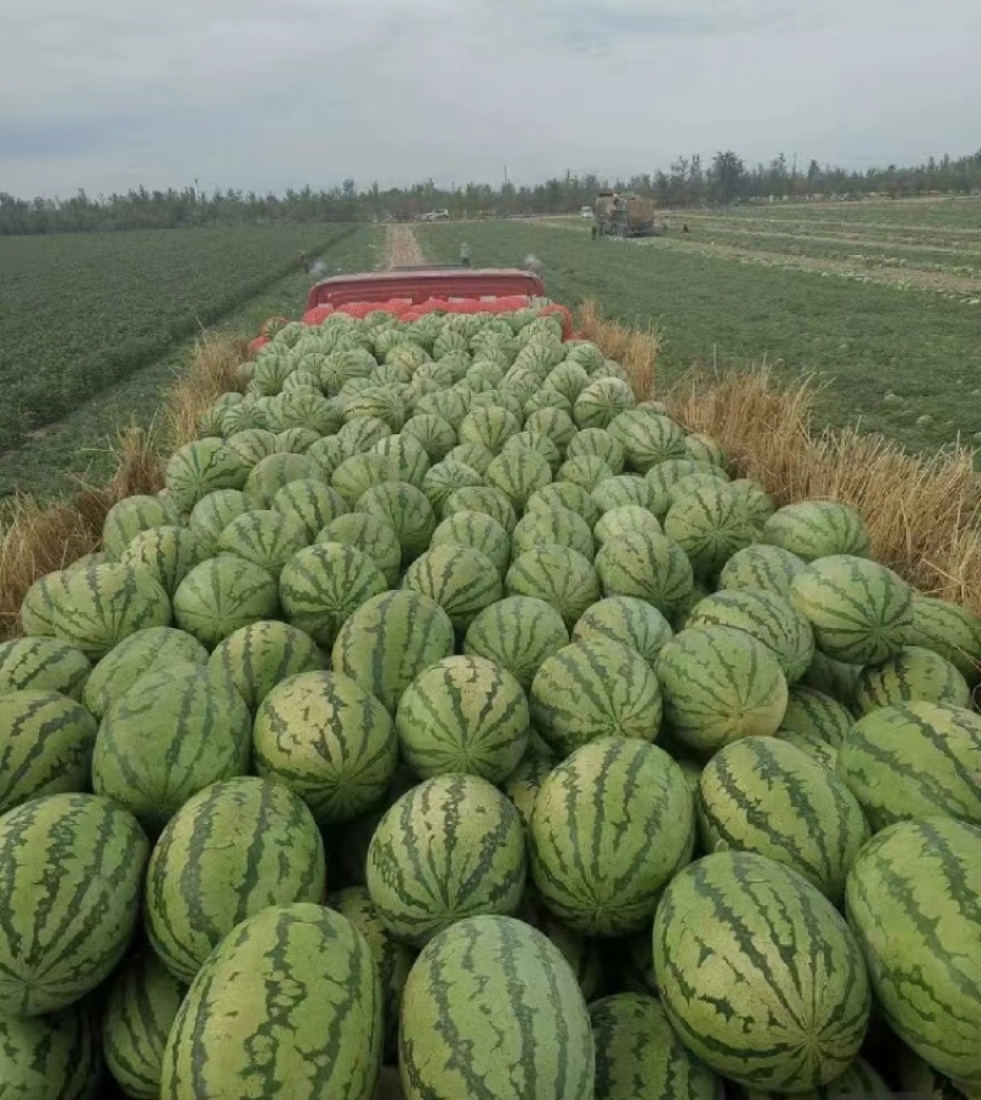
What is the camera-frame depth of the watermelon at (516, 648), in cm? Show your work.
Edge pixels: (483, 609), (554, 653)
True size across the view ≈ 24.1 cm
Size in the image = √((554 - 483)² + (653 - 609)²) = 84 px
Focal length ≈ 810 px
Depth = focal length × true size / size in the image = 810 × 24.1 / 84 = 232.4 cm
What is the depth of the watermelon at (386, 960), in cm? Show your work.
Edge pixels: (336, 891), (397, 1064)
True size across the view ≈ 36.8 cm
Size in the image = √((397 - 336)² + (1064 - 891)²) = 183 px
Depth = focal length × true size / size in the image = 810 × 36.8 / 183 = 162.9 cm
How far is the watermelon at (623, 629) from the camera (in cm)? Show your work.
Edge pixels: (583, 612), (670, 640)
True size across the view ≈ 27.2 cm
Size in the image = √((670 - 583)² + (640 - 612)²) = 91 px
Depth = focal length × true size / size in the image = 810 × 27.2 / 91 = 242.1 cm
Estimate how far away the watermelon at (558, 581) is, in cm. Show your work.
Edge pixels: (516, 557), (596, 601)
True size across the view ≈ 30.8 cm
Size in the image = √((596 - 516)² + (601 - 557)²) = 91 px
Depth = focal length × true size / size in the image = 810 × 30.8 / 91 = 274.2 cm
